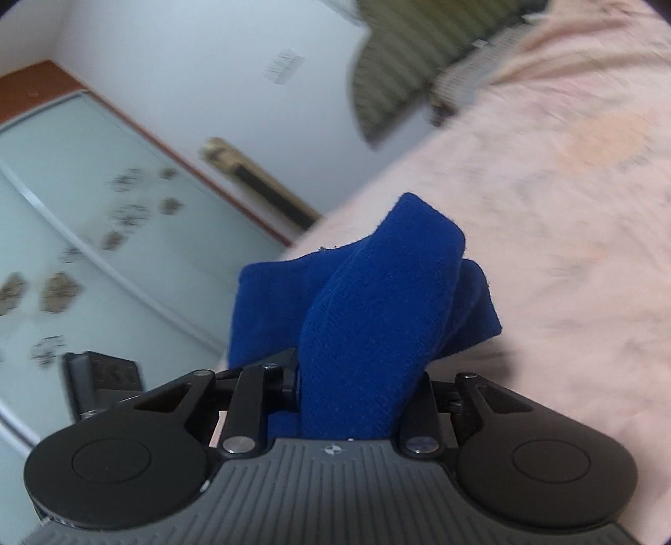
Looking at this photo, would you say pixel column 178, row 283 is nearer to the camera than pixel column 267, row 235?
yes
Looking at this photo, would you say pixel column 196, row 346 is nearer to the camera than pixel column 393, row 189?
no
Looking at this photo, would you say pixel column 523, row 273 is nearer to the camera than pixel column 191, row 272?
yes
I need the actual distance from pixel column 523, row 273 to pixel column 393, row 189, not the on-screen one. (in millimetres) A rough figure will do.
369
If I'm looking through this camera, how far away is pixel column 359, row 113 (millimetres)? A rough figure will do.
1226
